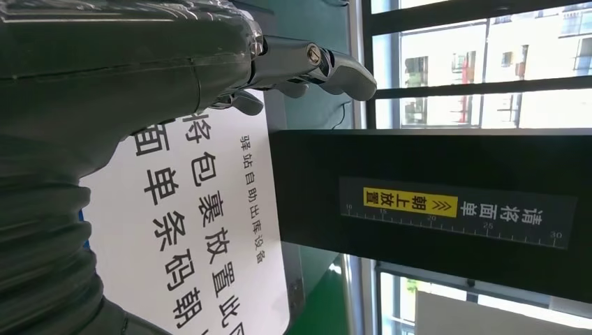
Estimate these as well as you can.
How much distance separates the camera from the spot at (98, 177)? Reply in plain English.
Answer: It's about 16.2 centimeters away.
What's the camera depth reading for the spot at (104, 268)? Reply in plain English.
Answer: It's 16.6 centimeters away.
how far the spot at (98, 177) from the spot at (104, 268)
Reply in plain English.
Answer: Around 5.1 centimeters.
